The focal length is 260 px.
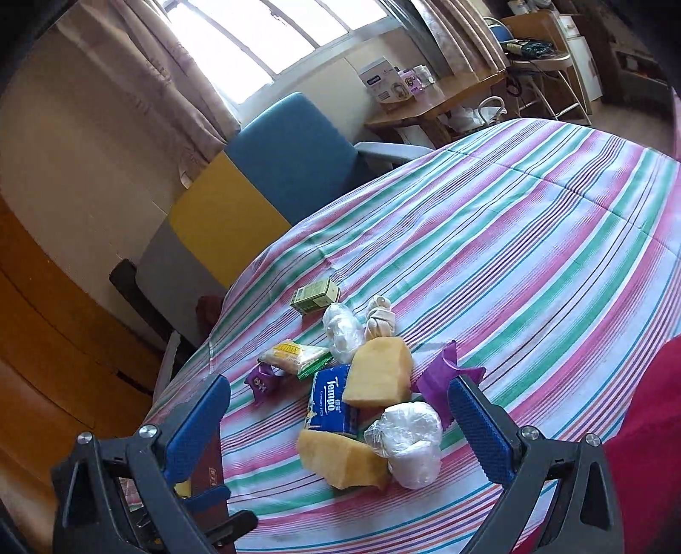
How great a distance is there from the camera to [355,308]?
0.350m

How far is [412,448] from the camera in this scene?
154 millimetres

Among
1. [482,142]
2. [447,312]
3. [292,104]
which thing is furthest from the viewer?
[292,104]

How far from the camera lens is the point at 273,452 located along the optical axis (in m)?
0.275

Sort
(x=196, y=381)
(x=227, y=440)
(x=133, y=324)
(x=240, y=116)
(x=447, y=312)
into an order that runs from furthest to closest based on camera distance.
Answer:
(x=133, y=324), (x=240, y=116), (x=196, y=381), (x=227, y=440), (x=447, y=312)

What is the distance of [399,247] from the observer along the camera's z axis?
36.7 centimetres

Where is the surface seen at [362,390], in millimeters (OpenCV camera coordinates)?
(21, 81, 219)

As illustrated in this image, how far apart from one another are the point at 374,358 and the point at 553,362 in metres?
0.161

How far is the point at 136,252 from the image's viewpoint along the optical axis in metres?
1.112

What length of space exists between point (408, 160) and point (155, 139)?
1.181 metres

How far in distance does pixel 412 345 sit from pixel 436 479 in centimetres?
13.7

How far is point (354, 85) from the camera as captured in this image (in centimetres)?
97.3

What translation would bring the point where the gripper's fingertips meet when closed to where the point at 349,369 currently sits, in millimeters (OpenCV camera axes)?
(9, 35, 129)

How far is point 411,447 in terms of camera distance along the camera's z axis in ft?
0.508

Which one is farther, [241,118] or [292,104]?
[241,118]

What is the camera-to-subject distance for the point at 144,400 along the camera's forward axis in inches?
43.47

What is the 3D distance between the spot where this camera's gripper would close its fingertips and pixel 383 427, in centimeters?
7.8

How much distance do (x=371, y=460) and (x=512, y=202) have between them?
0.335 meters

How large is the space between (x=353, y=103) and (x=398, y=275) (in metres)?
1.149

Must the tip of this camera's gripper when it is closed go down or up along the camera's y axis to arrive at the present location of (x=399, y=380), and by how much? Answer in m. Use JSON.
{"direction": "down", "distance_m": 0.030}

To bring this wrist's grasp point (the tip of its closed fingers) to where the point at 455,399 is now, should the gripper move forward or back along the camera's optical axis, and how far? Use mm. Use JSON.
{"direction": "back", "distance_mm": 26}

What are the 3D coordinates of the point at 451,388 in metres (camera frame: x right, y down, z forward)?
(0.052, 0.042, 0.109)

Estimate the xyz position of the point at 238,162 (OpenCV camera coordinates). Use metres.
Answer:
(-0.382, -0.517, 0.846)

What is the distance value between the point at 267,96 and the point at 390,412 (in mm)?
1358

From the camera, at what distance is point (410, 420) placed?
0.166m

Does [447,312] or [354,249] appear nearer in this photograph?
[447,312]

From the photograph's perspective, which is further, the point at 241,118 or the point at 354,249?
the point at 241,118
